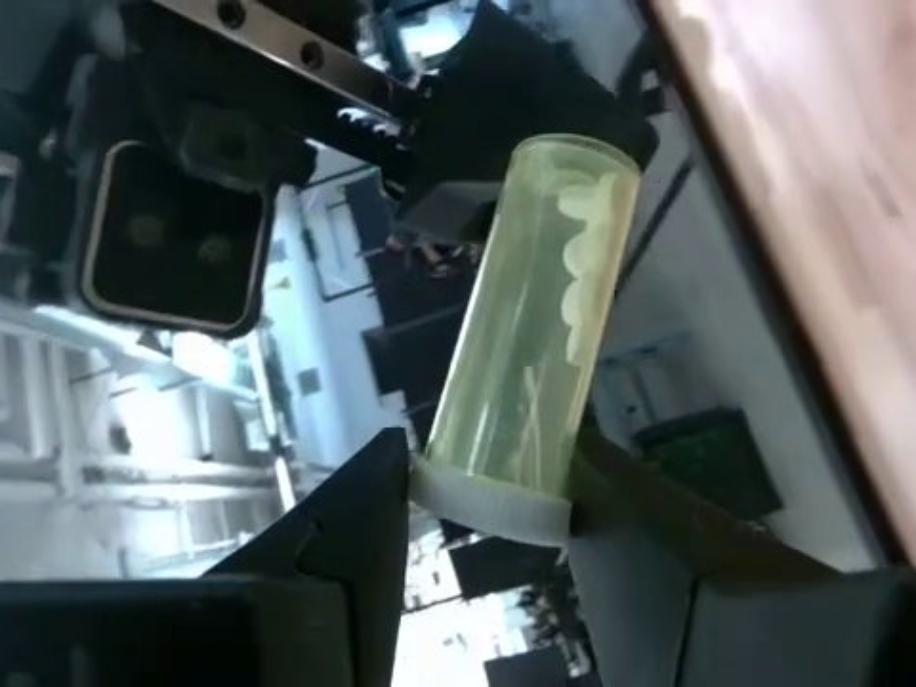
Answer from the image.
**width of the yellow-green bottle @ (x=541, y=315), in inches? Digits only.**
0.9

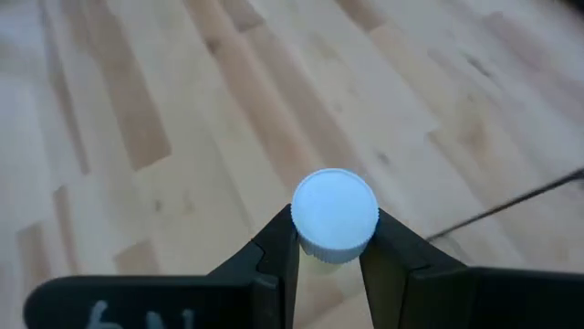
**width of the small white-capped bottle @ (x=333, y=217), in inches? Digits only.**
1.0

